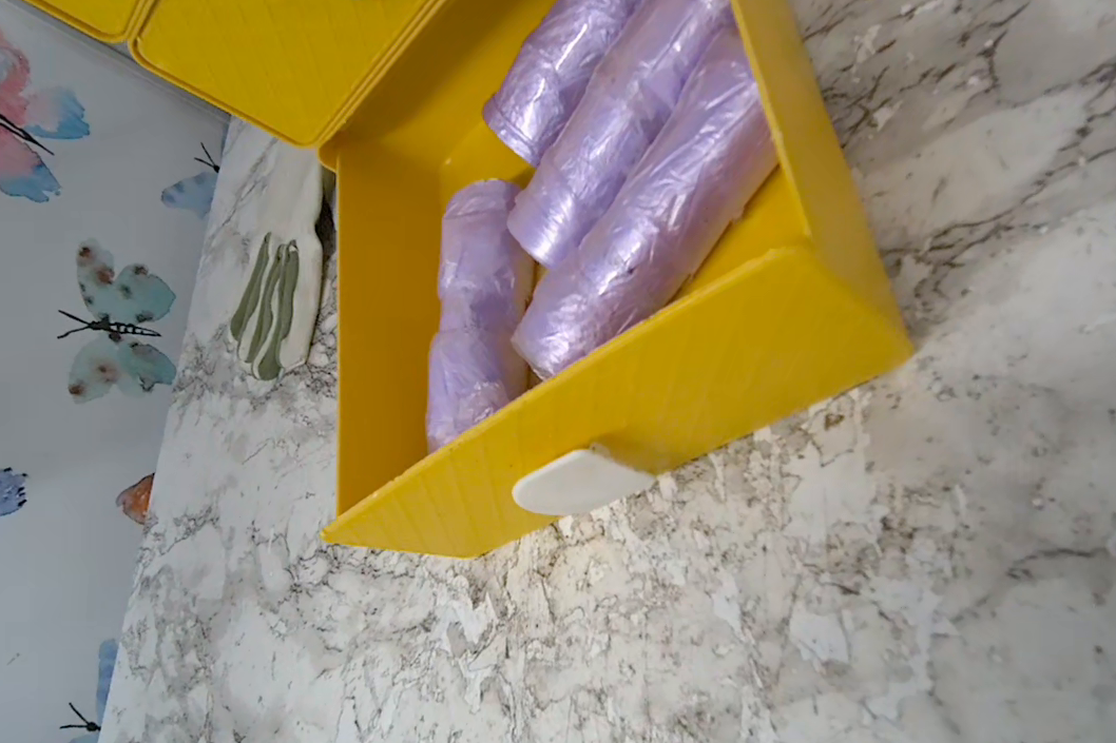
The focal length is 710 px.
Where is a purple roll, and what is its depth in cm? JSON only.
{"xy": [707, 164], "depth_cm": 20.2}
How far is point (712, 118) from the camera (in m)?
0.200
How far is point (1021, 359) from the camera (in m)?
0.164
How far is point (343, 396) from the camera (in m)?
0.273
